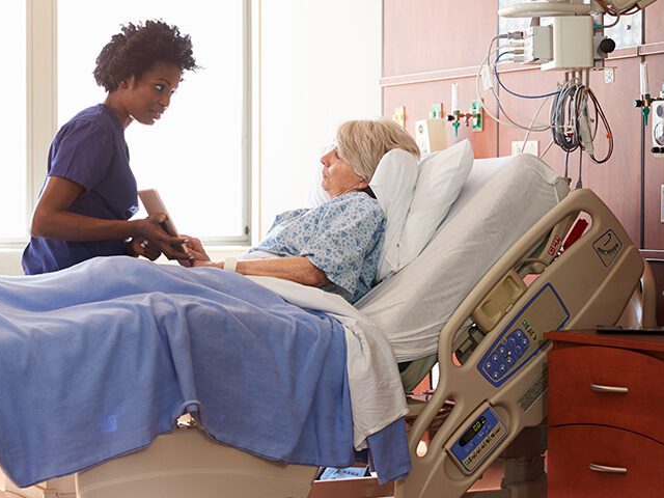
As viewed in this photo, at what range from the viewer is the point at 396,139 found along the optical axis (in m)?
2.98

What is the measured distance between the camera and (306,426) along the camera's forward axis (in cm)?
239

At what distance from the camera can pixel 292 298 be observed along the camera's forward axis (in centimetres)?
255

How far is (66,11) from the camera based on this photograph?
5335mm

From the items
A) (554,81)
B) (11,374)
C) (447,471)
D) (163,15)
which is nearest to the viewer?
(11,374)

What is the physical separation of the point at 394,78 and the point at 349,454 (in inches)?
90.2

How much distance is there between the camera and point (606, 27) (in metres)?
3.17

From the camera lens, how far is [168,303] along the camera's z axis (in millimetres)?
2241

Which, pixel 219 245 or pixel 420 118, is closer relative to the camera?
pixel 420 118

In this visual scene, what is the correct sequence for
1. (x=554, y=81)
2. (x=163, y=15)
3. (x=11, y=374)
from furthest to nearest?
(x=163, y=15) > (x=554, y=81) > (x=11, y=374)

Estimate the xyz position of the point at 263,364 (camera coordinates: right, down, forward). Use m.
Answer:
(-0.15, 0.26, 2.33)

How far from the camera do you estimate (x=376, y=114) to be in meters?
4.63

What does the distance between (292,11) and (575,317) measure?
3068 mm

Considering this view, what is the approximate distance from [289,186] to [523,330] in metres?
2.81

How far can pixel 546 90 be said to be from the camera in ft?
11.9

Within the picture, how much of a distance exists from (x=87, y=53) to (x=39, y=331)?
356 cm

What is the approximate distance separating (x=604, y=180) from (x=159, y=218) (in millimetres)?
1497

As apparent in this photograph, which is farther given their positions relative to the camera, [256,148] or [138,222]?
[256,148]

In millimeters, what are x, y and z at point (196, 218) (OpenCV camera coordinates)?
(-754, -170, 5805)

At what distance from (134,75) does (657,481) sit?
169 centimetres

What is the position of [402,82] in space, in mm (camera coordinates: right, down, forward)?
(287, -683, 4306)

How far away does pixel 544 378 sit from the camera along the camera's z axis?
9.00 ft

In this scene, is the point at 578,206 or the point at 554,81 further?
the point at 554,81
